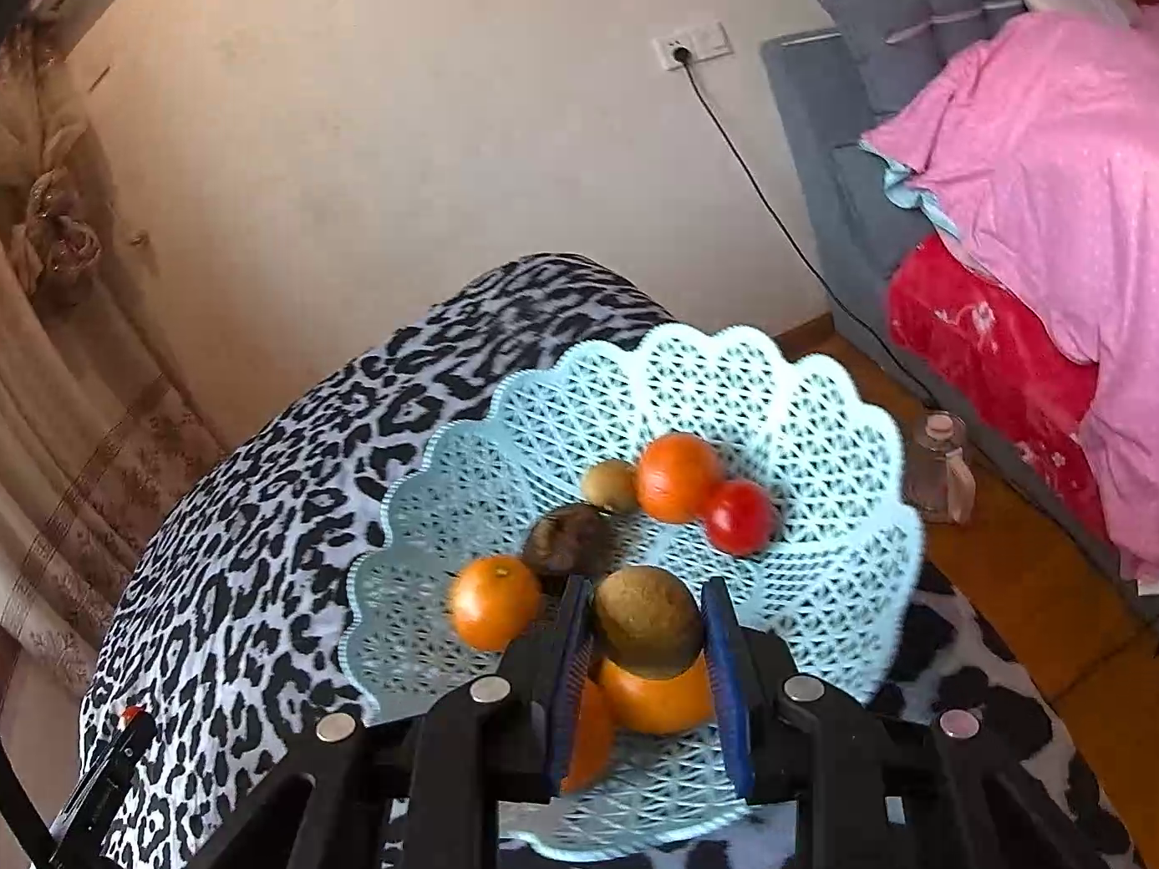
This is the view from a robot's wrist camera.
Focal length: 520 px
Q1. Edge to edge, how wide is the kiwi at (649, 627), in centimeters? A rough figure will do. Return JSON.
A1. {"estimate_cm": 2}

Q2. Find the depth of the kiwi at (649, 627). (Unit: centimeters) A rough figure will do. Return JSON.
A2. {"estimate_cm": 11}

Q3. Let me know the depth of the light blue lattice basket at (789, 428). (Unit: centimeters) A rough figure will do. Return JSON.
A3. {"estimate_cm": 21}

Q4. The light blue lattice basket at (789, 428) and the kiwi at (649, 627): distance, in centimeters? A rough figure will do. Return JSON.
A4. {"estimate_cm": 13}

